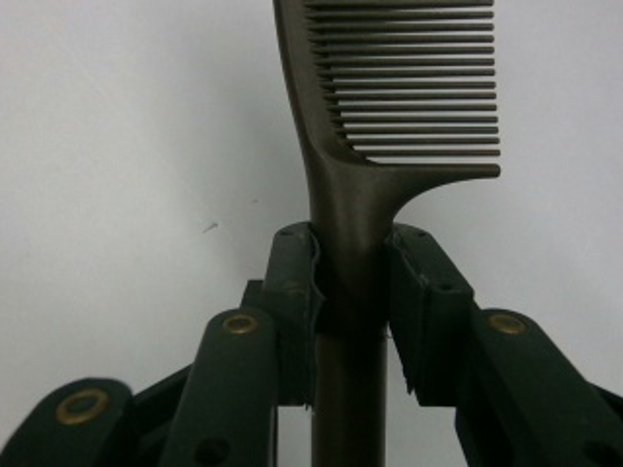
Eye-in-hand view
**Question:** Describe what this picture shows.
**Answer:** A dark gripper holds a dark brown comb by its handle in front of a plain, pale grey surface.

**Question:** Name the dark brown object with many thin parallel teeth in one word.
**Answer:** Comb

**Question:** Which of the two, the dark comb at (390, 88) or the spot at (540, 104), is further from the camera?
**Answer:** The spot at (540, 104) is deeper.

**Question:** Can you estimate how far the dark comb at (390, 88) is from the spot at (69, 111)? Give it in cm.
**Answer:** Close to 12.3 cm.

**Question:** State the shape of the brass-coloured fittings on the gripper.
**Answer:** The brass-coloured fittings are round, like small rings.

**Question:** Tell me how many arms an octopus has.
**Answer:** An octopus has eight arms.

**Question:** Tell me the distance from the camera to the spot at (180, 353). Give it in cm.
**Answer:** 14.7 cm, roughly.

**Question:** Could you estimate how far the spot at (534, 69) is from the camera? Give it in cm.
**Answer:** The camera is 18.0 cm from the spot at (534, 69).

